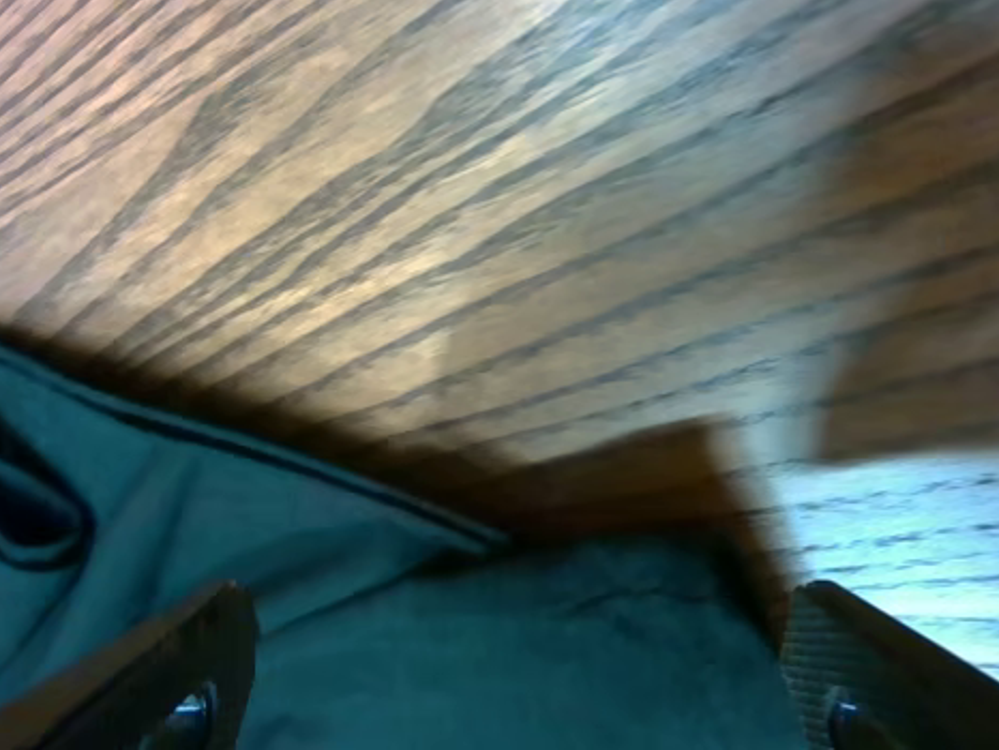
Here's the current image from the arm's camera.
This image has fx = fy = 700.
[INFO] the garment at (451, 641) along-axis offset from fingertips: 36 mm
[INFO] Image vertical correction to aim the jaws at the garment at (451, 641): Down
[INFO] L/R of the garment at (451, 641) w.r.t. gripper: Left
